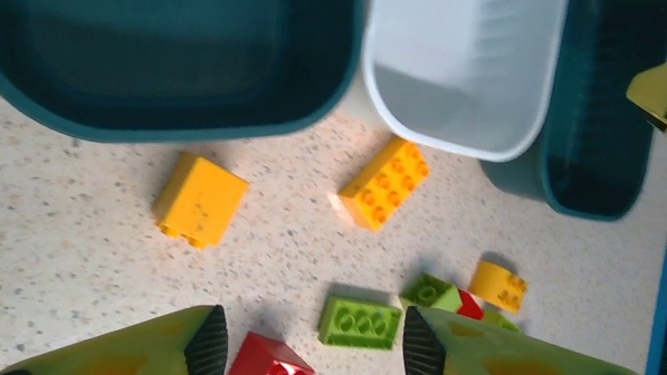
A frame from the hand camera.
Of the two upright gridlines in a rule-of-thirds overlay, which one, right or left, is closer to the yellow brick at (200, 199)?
left
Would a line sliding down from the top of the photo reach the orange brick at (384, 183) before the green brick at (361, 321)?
yes
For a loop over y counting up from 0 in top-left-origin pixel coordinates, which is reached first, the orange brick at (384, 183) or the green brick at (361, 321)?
the orange brick
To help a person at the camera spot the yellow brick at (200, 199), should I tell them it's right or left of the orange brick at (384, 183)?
left
